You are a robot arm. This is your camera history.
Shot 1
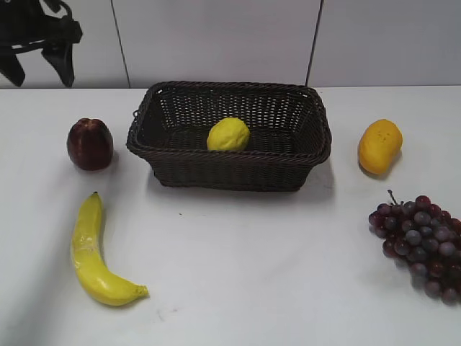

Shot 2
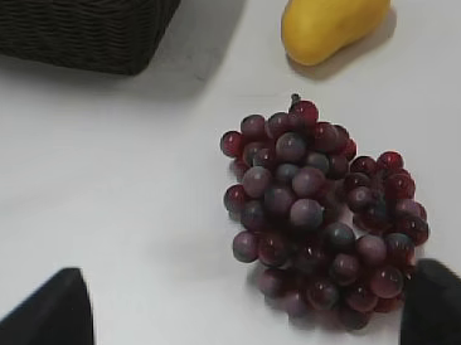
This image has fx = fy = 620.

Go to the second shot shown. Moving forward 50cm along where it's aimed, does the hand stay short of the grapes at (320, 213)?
no
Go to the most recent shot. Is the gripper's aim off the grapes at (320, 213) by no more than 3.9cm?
no
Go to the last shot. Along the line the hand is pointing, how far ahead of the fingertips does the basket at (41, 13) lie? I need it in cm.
35.3cm
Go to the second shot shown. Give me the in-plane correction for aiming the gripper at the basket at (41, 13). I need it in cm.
left: 14.0cm; up: 0.3cm
